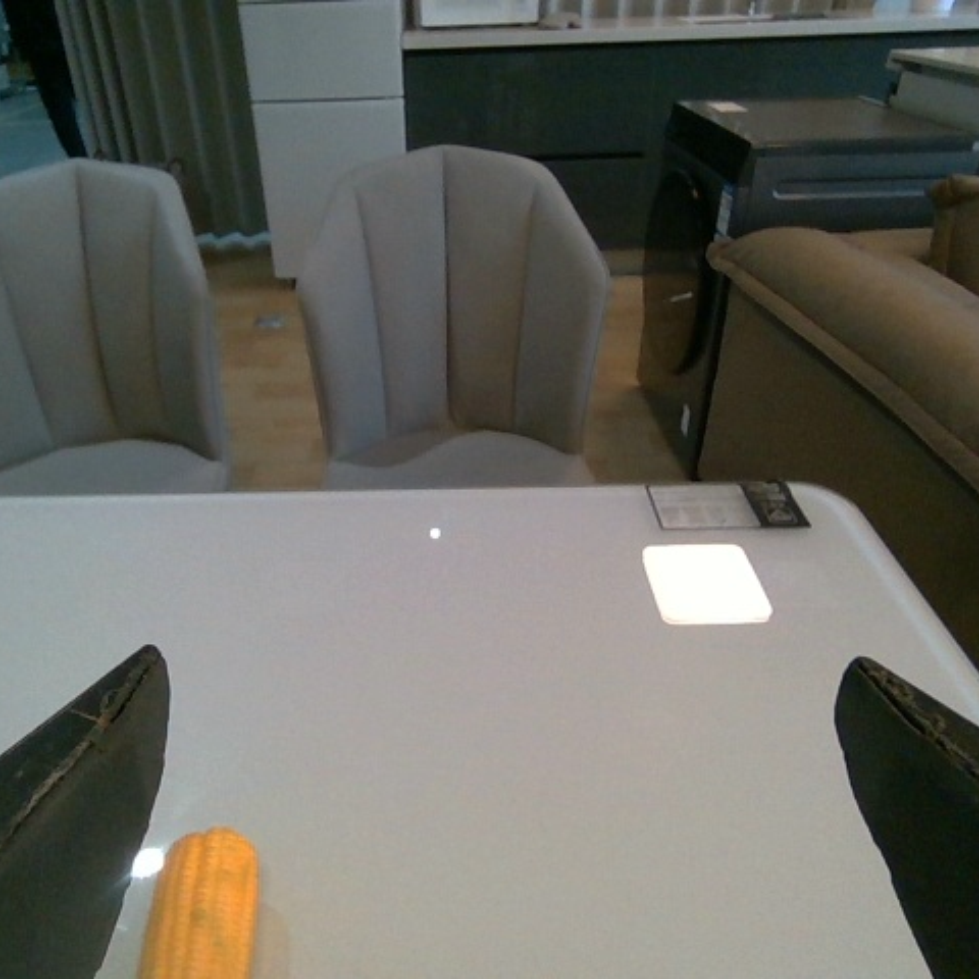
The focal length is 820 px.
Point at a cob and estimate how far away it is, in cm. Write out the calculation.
Location: (200, 906)
Opposite edges: (154, 901), (258, 908)
Size in pixels = √((258 − 154)² + (908 − 901)²) = 104 px
True size ≈ 5.0 cm
Depth = focal length × true size ÷ size in pixels = 820 × 5.0 ÷ 104 = 39.4 cm
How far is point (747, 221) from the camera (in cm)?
181.6
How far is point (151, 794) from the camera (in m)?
0.10
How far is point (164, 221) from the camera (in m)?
1.21
